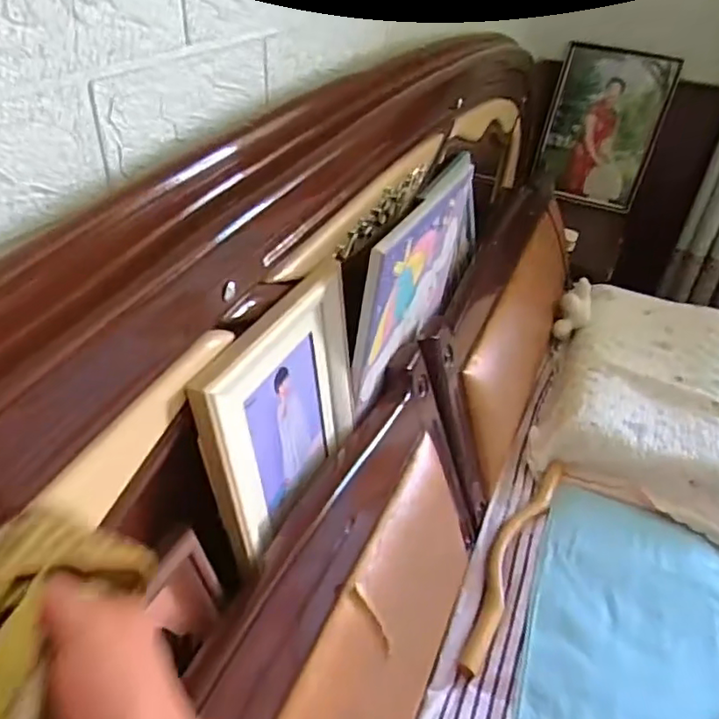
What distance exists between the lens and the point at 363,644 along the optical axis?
605mm

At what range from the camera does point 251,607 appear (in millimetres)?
523

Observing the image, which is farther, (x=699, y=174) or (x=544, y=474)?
(x=699, y=174)

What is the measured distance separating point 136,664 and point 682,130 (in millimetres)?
1722

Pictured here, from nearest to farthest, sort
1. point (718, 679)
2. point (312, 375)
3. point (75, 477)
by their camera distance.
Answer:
1. point (75, 477)
2. point (312, 375)
3. point (718, 679)

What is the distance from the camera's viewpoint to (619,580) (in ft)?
3.000

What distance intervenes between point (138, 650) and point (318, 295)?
37.1 cm

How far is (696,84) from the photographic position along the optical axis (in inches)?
58.46

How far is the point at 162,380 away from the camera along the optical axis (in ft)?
1.443

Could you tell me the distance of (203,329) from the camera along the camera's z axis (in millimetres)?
466

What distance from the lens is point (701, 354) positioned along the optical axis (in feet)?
3.782

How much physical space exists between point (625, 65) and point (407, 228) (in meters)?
1.304

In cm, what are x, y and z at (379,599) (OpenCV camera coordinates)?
(2.1, 25.5, 64.9)

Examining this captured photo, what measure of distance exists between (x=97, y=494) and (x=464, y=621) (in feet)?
1.992

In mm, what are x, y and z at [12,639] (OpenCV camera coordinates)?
(-150, 121, 264)

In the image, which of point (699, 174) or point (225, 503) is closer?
point (225, 503)

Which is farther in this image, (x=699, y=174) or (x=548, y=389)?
(x=699, y=174)

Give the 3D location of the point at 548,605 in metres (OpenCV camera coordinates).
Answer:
(0.269, 0.350, 0.870)

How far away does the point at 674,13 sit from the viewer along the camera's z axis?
1464 millimetres

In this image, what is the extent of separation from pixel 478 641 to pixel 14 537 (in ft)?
2.278

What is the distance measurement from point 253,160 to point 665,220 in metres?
1.481

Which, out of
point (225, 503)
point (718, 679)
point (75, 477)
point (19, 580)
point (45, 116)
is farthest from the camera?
point (718, 679)

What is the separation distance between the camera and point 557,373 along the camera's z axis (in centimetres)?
124.1
